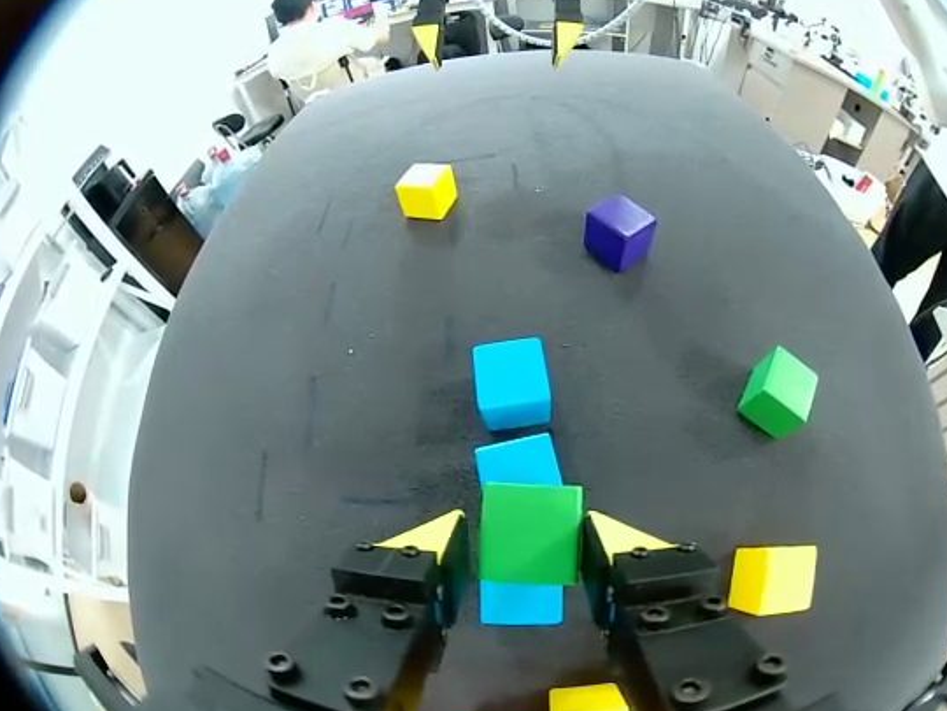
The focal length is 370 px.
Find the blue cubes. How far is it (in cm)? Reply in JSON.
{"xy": [512, 381], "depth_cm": 15.3}
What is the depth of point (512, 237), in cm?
22.9
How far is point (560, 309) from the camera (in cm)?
20.4
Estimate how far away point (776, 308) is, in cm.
19.9
